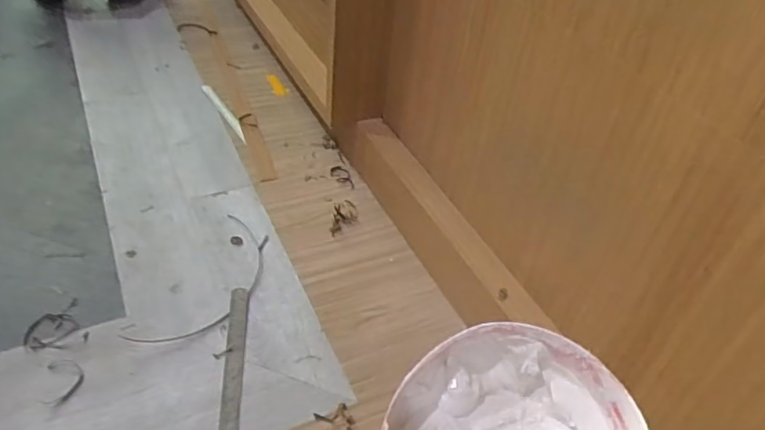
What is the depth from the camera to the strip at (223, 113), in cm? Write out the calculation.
Edges: (201, 86), (246, 142)
True size parallel to the image plane: about 18.2 cm
Size in pixels = sqrt((246 - 201)^2 + (142 - 86)^2) = 72 px
Focal length: about 580 px
Depth = focal length * true size / size in pixels = 580 * 18.2 / 72 = 146.6 cm
